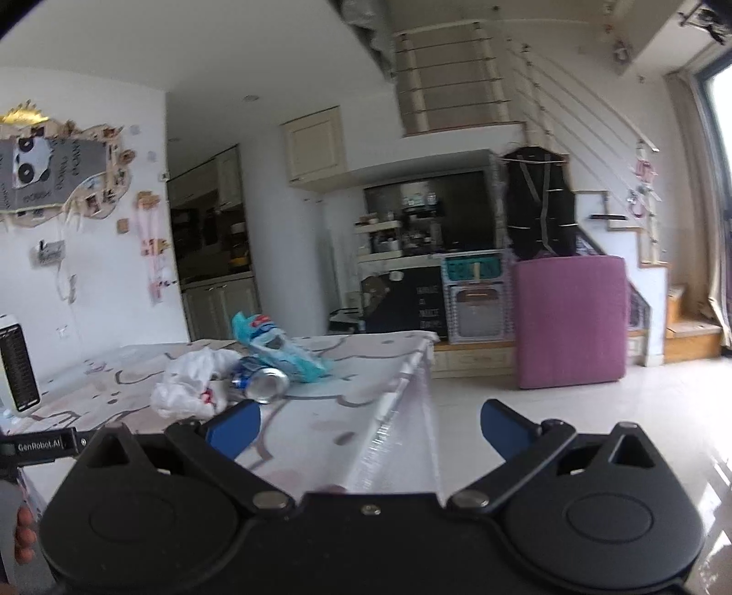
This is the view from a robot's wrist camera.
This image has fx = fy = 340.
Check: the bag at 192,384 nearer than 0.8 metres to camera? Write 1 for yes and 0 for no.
1
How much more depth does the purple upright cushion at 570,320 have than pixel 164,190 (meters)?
Around 0.37 metres deeper.
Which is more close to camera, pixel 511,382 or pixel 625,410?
Pretty sure it's pixel 625,410.
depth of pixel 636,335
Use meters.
About 1.76 metres.
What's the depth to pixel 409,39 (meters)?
Depth: 1.75 metres.
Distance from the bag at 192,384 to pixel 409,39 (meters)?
Roughly 2.45 metres.
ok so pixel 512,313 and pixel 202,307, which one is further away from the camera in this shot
Pixel 202,307 is further away.
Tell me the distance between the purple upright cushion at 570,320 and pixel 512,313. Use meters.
About 0.36 metres, straight-line.
